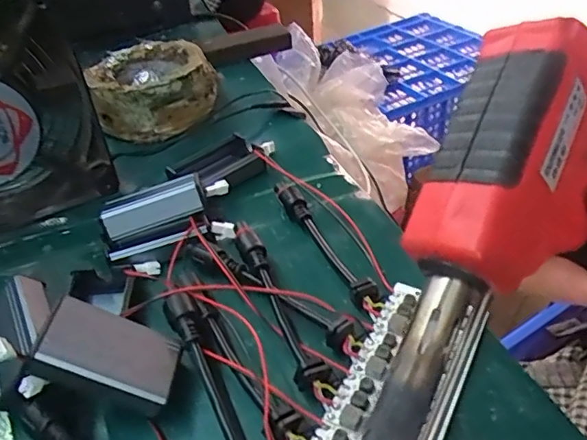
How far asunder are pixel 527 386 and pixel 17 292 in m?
0.211

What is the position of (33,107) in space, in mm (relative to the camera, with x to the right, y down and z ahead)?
(-134, -58, 282)

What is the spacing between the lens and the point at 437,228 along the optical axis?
0.480 ft

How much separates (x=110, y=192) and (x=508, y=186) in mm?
246

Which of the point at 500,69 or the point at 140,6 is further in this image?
the point at 140,6

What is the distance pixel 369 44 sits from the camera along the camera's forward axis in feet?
4.246

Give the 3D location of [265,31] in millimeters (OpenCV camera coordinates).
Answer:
(-24, -162, 471)

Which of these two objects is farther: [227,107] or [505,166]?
[227,107]

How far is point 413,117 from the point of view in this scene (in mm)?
1082

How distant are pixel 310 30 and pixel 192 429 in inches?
82.64

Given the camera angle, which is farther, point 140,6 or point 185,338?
point 140,6

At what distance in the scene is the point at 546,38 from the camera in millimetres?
155

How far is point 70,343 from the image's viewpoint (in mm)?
197

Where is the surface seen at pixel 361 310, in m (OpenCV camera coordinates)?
(0.030, 0.040, 0.242)

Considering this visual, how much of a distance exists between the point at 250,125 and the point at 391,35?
1.085 metres

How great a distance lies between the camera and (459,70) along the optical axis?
3.915 feet

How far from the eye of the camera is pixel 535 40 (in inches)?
6.19

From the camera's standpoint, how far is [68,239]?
0.989 ft

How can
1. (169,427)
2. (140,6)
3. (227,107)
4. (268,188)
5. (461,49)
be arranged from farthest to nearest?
1. (461,49)
2. (140,6)
3. (227,107)
4. (268,188)
5. (169,427)

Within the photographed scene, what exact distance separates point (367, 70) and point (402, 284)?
631 mm

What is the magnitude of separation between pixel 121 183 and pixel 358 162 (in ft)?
1.425

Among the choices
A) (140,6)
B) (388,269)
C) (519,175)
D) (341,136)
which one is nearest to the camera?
(519,175)

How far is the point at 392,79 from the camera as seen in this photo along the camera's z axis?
1140 millimetres
